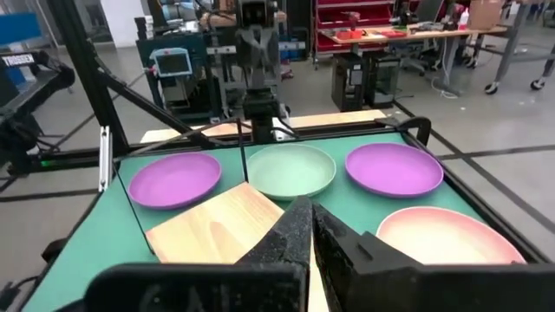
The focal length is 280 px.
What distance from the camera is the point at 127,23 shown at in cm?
439.1

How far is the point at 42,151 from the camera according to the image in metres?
0.707

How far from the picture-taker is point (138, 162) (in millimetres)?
680

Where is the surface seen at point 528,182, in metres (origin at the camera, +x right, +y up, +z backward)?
(1.618, -0.166, -1.802)

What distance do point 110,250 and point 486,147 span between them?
8.382 feet

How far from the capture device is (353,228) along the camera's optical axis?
0.472 metres

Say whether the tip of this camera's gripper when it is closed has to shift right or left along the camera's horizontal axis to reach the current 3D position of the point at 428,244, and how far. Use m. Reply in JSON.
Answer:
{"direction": "right", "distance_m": 0.220}

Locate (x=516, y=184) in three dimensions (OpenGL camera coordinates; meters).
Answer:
(1.532, -0.176, -1.793)

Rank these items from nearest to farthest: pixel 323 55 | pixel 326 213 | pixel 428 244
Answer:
1. pixel 326 213
2. pixel 428 244
3. pixel 323 55

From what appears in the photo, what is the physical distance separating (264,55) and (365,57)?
8.580 ft

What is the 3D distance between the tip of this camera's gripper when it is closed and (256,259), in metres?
0.052

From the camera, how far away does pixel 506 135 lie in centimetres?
229.4

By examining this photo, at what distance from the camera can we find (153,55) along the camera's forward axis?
2.329 metres

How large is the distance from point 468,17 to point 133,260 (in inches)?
137.44

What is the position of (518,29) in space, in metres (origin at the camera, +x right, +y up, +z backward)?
(2.326, 1.238, -2.706)

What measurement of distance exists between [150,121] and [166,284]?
3053mm

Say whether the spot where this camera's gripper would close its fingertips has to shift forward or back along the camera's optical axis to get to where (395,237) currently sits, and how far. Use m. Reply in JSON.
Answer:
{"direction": "forward", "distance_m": 0.330}

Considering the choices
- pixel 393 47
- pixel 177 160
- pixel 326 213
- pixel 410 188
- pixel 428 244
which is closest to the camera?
pixel 326 213

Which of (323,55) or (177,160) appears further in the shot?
(323,55)

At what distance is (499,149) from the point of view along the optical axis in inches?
83.84

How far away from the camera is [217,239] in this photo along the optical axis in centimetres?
41.4

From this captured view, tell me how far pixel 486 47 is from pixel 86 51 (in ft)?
13.594

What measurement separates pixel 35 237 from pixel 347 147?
1931 millimetres

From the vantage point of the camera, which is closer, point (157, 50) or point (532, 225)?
point (532, 225)

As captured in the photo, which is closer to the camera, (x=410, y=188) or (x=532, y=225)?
(x=410, y=188)

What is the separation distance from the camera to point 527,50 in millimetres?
3030

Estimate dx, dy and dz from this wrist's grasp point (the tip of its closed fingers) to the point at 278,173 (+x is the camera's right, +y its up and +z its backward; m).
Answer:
(-0.012, -0.017, -0.491)
